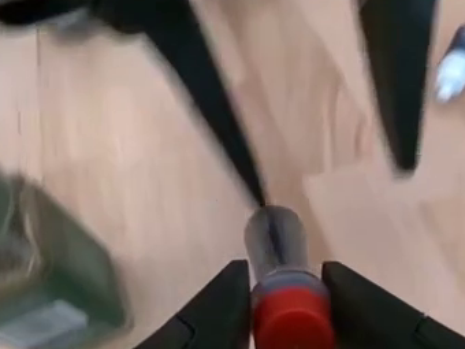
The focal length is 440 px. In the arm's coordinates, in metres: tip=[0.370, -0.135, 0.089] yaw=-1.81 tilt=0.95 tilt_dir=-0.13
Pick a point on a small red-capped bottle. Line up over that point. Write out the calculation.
Small red-capped bottle: pixel (293, 329)
Going straight down, the gripper lands at: (288, 285)
Gap right in the image ≈ 0.001 m
Gap up in the image ≈ -0.017 m
Image right, in the arm's axes = (cos(yaw), sin(yaw)) = (cos(-1.81), sin(-1.81)) = (-0.237, -0.972)
Image up, in the arm's axes = (-sin(yaw), cos(yaw)) = (0.972, -0.237)
Move = gap right * image right + gap up * image up = 0.001 * (-0.237, -0.972) + (-0.017) * (0.972, -0.237) = (-0.017, 0.003) m
Goal = tip + move = (0.370, -0.135) + (-0.017, 0.003) = (0.353, -0.132) m
Distance to move = sqrt((-0.017)^2 + 0.003^2) = 0.017 m
Lined up to begin with (within 0.02 m)? 0.017 < 0.02, so yes
